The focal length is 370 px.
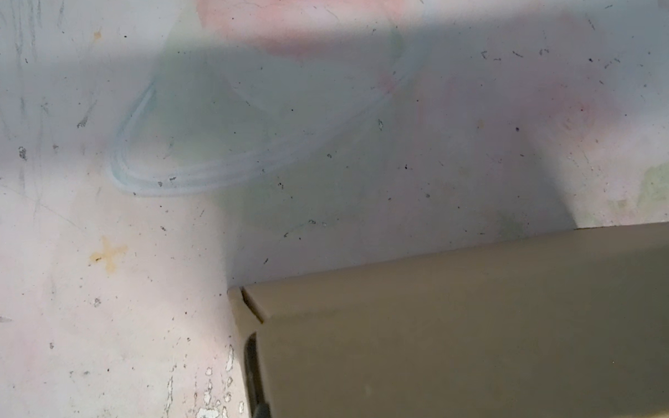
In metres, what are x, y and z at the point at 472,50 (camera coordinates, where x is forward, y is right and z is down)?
(0.331, 0.111, -0.123)

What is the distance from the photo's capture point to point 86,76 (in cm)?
23.8

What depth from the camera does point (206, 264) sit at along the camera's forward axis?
25.4 cm

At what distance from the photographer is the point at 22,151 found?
0.223m

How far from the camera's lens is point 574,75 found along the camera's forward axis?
35.8cm

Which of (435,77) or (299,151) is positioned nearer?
(299,151)

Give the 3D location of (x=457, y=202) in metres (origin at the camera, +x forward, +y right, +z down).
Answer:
(0.316, 0.094, -0.004)

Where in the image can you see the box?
(506, 359)

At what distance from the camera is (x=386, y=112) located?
304 mm

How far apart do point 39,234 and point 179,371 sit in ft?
0.422

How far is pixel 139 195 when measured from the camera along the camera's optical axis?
244 millimetres

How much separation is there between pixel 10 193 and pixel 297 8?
0.791 feet

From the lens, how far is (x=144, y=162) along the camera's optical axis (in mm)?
246

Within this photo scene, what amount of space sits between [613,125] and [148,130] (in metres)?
0.388

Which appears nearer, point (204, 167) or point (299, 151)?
point (204, 167)

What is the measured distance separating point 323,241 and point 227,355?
10.1 centimetres

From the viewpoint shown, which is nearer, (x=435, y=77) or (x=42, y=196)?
(x=42, y=196)

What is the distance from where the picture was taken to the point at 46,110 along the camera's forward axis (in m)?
0.229
